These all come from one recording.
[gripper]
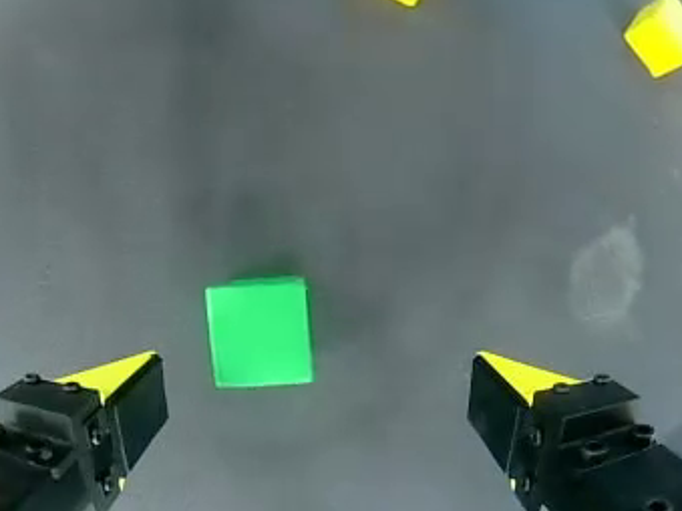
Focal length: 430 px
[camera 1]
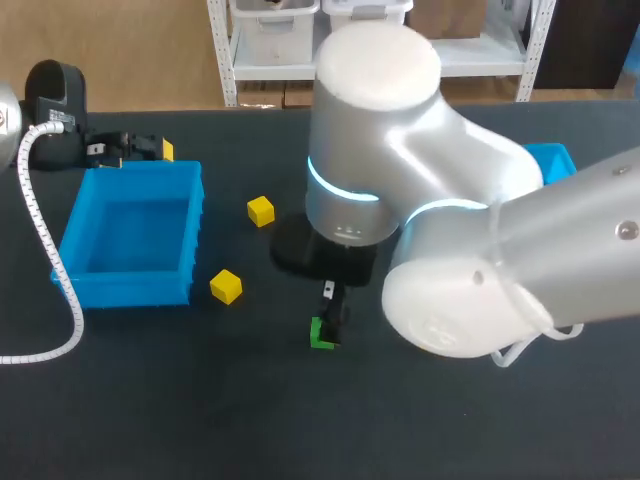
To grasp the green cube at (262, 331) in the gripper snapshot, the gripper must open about 3 cm.
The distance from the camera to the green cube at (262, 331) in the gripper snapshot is 11 cm.
